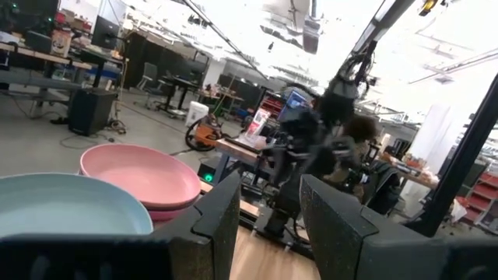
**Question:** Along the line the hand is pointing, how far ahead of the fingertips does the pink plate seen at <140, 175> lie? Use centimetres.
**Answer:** 33.4cm or so.

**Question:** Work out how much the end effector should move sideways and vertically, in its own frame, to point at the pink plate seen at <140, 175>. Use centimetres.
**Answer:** You'd move 22.3cm left and 16.9cm down.

